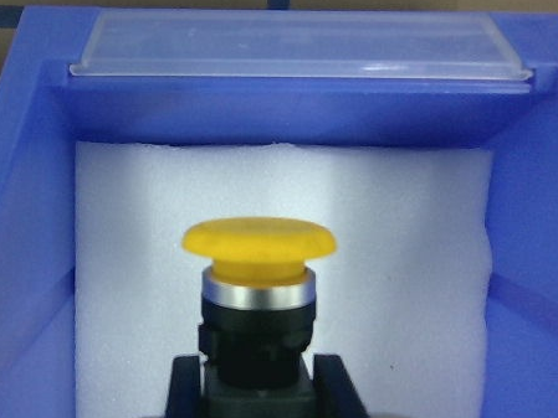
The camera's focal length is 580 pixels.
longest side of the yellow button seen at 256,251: 4 centimetres
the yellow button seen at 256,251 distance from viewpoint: 14 centimetres
